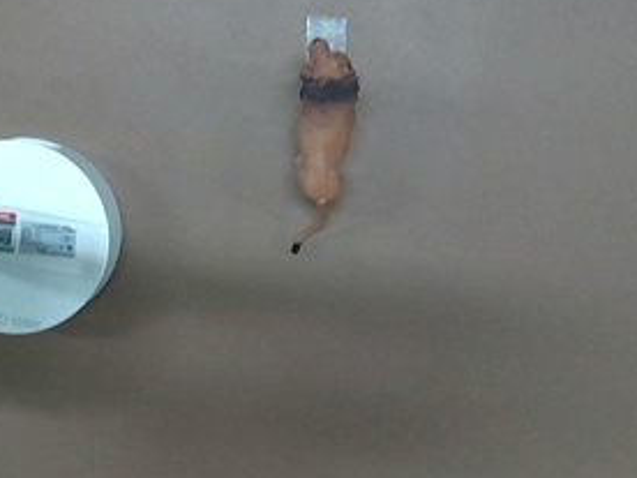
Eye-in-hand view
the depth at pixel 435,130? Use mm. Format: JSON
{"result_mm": 556}

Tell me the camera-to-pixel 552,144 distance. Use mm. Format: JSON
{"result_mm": 560}

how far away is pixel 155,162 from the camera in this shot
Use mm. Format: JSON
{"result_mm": 554}

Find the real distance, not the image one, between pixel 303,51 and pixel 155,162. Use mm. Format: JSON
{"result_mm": 115}

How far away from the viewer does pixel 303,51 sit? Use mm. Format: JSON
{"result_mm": 547}

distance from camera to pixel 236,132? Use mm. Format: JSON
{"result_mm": 553}

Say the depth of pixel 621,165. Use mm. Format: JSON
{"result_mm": 563}

